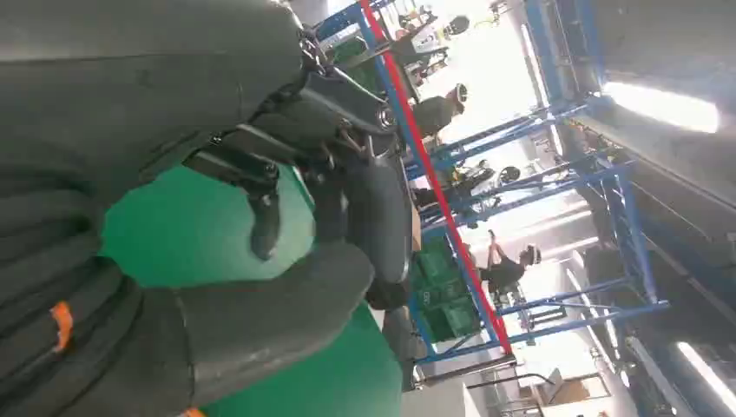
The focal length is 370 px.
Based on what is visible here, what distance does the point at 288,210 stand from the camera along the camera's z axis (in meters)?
0.701
